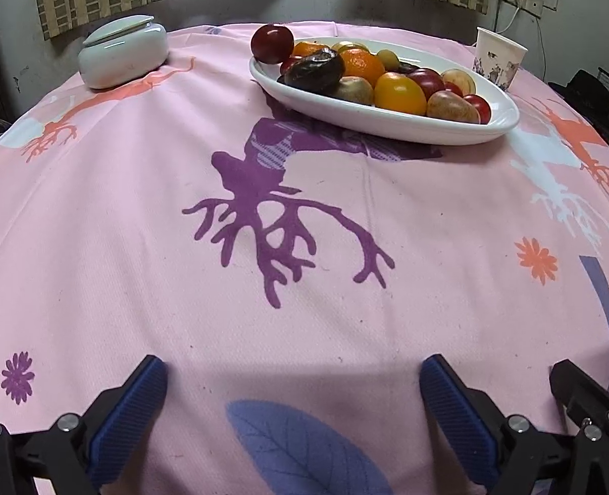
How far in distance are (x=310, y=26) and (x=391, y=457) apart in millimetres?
609

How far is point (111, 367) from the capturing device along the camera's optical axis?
0.102m

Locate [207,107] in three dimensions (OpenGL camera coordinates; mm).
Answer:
(-82, 123, -242)

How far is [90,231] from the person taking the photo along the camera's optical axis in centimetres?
14.9

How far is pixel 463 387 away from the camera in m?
0.083

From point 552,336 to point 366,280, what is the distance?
10.5 cm

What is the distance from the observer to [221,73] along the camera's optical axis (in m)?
0.297

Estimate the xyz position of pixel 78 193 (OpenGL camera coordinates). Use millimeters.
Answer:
(-154, 40, -170)

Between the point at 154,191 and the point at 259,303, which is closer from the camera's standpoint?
the point at 259,303

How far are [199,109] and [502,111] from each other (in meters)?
0.280

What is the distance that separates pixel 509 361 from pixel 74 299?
0.207 metres

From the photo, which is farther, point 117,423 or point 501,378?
point 501,378

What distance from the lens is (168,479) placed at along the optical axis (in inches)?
3.00

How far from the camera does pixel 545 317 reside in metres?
0.123

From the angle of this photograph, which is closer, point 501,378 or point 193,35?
point 501,378

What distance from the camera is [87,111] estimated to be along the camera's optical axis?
26.7cm

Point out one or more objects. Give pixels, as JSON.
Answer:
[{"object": "dish", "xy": [500, 123]}]

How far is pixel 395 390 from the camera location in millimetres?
104
